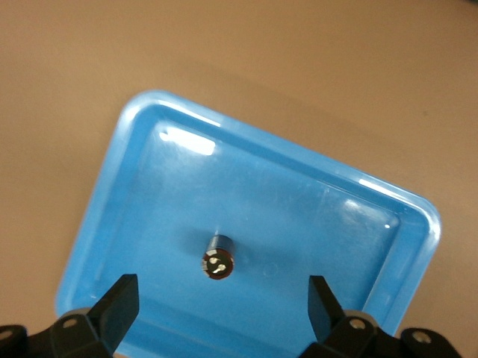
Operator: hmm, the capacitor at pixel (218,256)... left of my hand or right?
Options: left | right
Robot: left
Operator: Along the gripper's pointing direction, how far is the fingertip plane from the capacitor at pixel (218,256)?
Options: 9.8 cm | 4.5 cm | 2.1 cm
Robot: 9.8 cm
